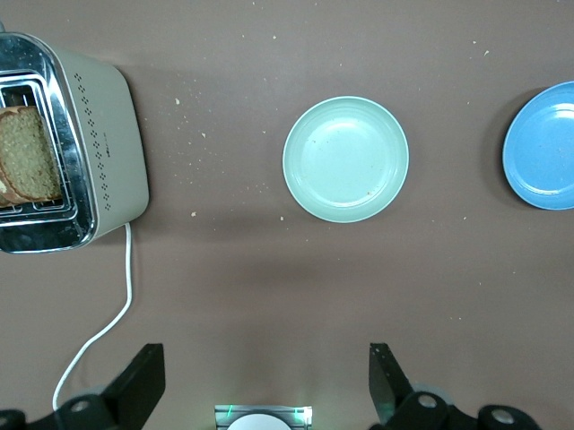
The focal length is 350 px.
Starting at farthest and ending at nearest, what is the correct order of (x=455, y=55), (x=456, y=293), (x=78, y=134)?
1. (x=456, y=293)
2. (x=455, y=55)
3. (x=78, y=134)

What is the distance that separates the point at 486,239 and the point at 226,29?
0.550 meters

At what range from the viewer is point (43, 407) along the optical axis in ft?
2.307

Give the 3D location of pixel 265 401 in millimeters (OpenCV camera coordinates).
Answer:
(-50, 366, 691)

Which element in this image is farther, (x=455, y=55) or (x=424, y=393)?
(x=455, y=55)

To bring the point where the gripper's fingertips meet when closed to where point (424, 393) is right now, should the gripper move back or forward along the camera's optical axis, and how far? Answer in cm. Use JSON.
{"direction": "back", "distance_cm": 5.7}

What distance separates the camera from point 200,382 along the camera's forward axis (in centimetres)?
68.2

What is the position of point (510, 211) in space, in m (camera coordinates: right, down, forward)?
(0.375, -0.012, 0.586)

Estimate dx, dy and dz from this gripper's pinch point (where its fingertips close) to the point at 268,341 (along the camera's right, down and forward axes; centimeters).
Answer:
(-3.0, 17.0, 49.2)

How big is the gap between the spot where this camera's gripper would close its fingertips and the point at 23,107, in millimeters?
402

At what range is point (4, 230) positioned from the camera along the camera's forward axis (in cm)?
41.9

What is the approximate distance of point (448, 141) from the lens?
1.834 feet

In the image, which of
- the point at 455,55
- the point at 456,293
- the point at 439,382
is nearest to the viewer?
the point at 455,55

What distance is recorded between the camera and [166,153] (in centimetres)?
57.1

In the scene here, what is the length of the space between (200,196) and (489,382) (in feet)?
2.137

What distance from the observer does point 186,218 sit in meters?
0.598

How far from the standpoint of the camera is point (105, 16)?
522 millimetres

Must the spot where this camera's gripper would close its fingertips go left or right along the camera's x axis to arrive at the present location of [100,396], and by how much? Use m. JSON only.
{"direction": "left", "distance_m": 0.052}

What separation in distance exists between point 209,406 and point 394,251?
18.89 inches

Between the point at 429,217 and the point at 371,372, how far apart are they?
495mm

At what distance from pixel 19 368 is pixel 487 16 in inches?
40.71

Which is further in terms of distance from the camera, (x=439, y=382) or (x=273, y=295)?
(x=439, y=382)

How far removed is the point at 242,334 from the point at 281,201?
267 millimetres

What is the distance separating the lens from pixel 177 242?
60.9cm

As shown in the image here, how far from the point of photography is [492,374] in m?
0.666

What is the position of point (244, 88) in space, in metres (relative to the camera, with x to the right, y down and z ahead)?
(-0.072, -0.206, 0.545)
